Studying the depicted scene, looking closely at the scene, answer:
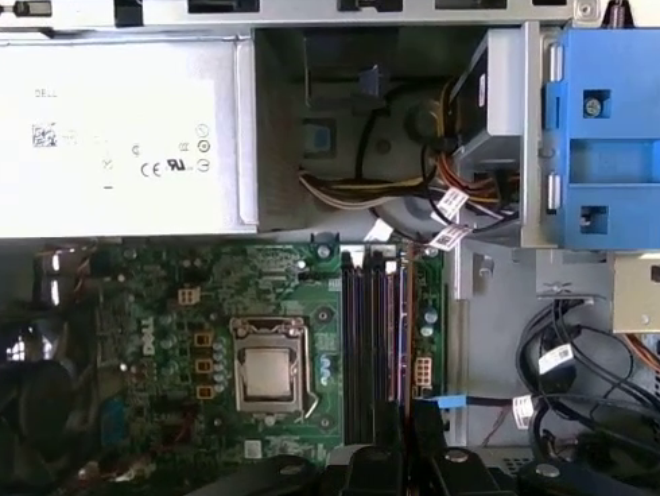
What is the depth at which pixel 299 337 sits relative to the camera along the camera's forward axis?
362mm

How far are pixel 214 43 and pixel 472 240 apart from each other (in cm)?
21.0

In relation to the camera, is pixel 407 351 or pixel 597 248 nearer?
pixel 597 248

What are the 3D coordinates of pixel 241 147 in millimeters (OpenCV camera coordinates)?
(-35, -40, 218)

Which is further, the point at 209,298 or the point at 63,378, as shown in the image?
the point at 209,298

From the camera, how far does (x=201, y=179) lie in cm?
22.0

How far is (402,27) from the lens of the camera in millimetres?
210

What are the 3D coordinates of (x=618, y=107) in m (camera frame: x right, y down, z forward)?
(0.108, -0.053, 0.193)

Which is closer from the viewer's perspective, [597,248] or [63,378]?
[597,248]

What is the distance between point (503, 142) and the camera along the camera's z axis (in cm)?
22.6

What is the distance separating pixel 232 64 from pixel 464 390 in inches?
10.71

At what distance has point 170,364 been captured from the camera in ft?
1.224

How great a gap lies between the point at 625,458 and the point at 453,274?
0.165 m

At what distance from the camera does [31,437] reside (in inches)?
10.41

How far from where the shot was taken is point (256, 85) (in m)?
0.220

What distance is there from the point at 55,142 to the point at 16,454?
0.147m

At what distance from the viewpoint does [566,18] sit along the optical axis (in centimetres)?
19.7

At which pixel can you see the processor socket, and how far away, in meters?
(268, 375), 0.363 meters
